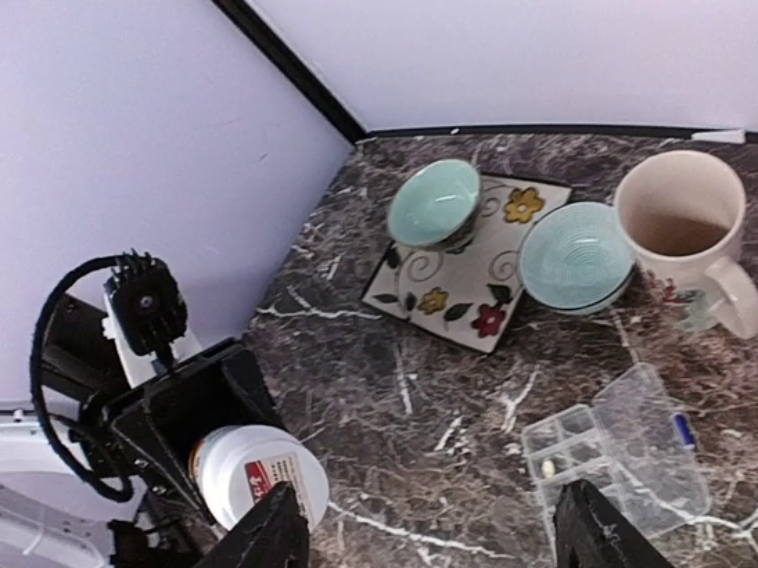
Does the bowl seen at (574, 261) lie on the left-hand or right-hand side of the gripper?
Answer: right
Does the mug seen at (679, 202) lie on the left-hand or right-hand side of the gripper?
Answer: right
How far ahead of your fingertips is the bowl seen at (574, 261), counting only the way the gripper faces, in m?
Answer: 0.343
